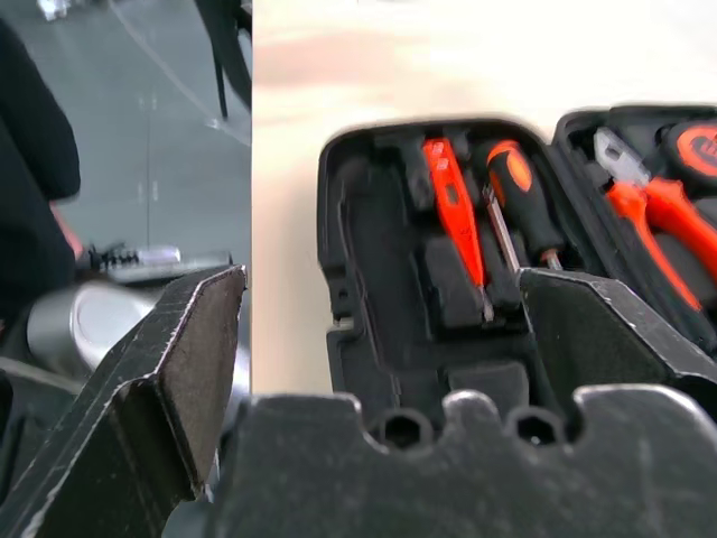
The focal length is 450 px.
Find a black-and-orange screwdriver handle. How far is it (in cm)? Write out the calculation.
Location: (513, 179)
Edges: (503, 210), (542, 190)
Size in the image = sqrt((542 - 503)**2 + (210 - 190)**2) = 44 px
Real size ~ 2.5 cm
Distance = focal length * real size / size in the image = 450 * 2.5 / 44 = 25.6 cm
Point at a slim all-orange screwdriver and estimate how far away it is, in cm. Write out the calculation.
Location: (454, 202)
Edges: (447, 232), (476, 226)
Size in the image = sqrt((476 - 447)**2 + (232 - 226)**2) = 30 px
Real size ~ 1.6 cm
Distance = focal length * real size / size in the image = 450 * 1.6 / 30 = 24.0 cm
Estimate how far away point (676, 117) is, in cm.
29.1
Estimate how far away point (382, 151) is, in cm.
28.2
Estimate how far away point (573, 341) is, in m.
0.080
